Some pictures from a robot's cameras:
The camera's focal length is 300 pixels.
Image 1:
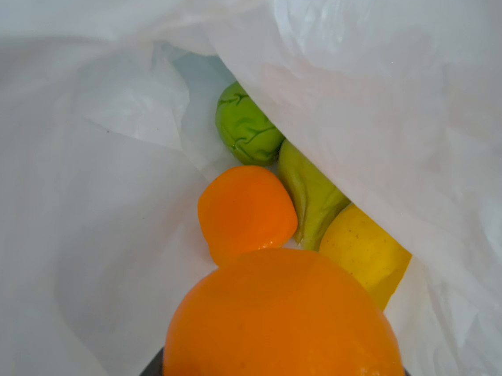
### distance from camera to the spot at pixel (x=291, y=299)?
The distance between the camera and the spot at pixel (x=291, y=299) comes out to 7 centimetres.

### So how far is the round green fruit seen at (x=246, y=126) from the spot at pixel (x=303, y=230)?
As the crow flies, the round green fruit seen at (x=246, y=126) to the spot at pixel (x=303, y=230) is 9 centimetres.

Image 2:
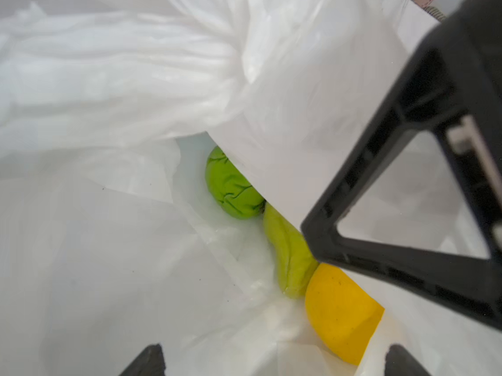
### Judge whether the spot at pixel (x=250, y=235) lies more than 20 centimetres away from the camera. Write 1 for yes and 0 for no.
1

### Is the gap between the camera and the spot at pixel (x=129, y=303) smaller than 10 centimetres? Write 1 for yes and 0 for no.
0

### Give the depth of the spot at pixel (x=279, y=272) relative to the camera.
Along the camera's viewing axis, the spot at pixel (x=279, y=272) is 25 centimetres out.

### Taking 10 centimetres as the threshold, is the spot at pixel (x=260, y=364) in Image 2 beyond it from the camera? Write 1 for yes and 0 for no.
1

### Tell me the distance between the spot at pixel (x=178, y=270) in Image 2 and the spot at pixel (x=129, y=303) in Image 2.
The 3D distance between the spot at pixel (x=178, y=270) in Image 2 and the spot at pixel (x=129, y=303) in Image 2 comes to 4 centimetres.

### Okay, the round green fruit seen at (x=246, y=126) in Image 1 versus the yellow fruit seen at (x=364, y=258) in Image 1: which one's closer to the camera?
Between the round green fruit seen at (x=246, y=126) in Image 1 and the yellow fruit seen at (x=364, y=258) in Image 1, the one more in the foreground is the yellow fruit.

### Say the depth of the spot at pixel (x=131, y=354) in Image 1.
The camera is separated from the spot at pixel (x=131, y=354) in Image 1 by 22 centimetres.

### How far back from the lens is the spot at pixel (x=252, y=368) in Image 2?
The range from the camera to the spot at pixel (x=252, y=368) in Image 2 is 23 centimetres.

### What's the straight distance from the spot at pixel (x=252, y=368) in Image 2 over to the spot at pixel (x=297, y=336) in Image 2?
A straight line from the spot at pixel (x=252, y=368) in Image 2 to the spot at pixel (x=297, y=336) in Image 2 would be 4 centimetres long.

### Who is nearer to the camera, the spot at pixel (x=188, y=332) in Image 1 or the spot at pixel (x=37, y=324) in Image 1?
Between the spot at pixel (x=188, y=332) in Image 1 and the spot at pixel (x=37, y=324) in Image 1, the one more in the foreground is the spot at pixel (x=188, y=332) in Image 1.

